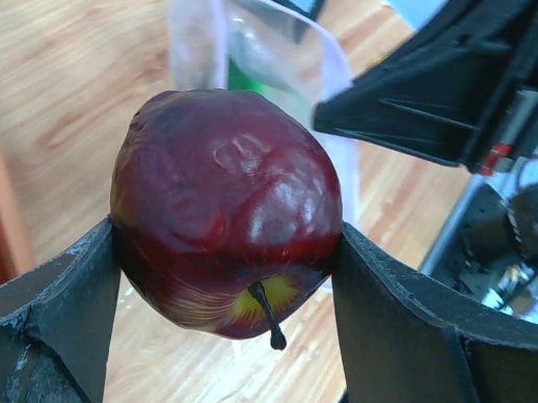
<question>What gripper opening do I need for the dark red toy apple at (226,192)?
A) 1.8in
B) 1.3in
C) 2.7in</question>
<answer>C</answer>
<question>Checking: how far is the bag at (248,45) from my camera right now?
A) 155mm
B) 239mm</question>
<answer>B</answer>
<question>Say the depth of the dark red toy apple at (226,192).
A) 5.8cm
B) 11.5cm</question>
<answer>B</answer>
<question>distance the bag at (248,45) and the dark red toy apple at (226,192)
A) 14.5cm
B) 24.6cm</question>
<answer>A</answer>
